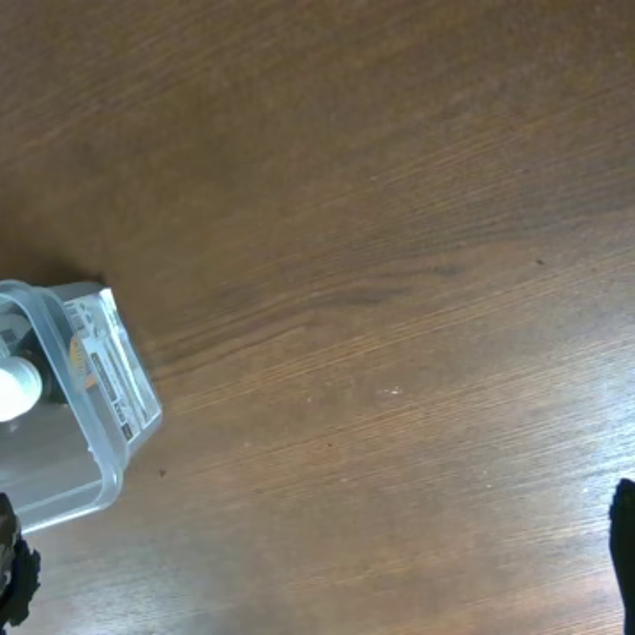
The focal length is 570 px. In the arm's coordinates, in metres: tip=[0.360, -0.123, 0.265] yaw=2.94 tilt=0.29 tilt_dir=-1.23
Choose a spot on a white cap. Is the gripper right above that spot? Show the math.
White cap: at (4, 385)
Spot straight below the gripper: (360, 295)
Error right in the image ≈ -0.171 m
Error up in the image ≈ -0.035 m
Image right, in the arm's axes = (cos(yaw), sin(yaw)) = (cos(2.94), sin(2.94)) = (-0.980, 0.200)
Image up, in the arm's axes = (-sin(yaw), cos(yaw)) = (-0.200, -0.980)
Move = error right · image right + error up · image up = -0.171 · (-0.980, 0.200) + (-0.035) · (-0.200, -0.980) = (0.175, 0.000) m
New position = tip + move = (0.360, -0.123) + (0.175, 0.000) = (0.535, -0.123) m
Distance to move = √(0.175² + 0.000²) = 0.175 m
Lined up (within 0.02 m)? 0.175 ≥ 0.02, so no
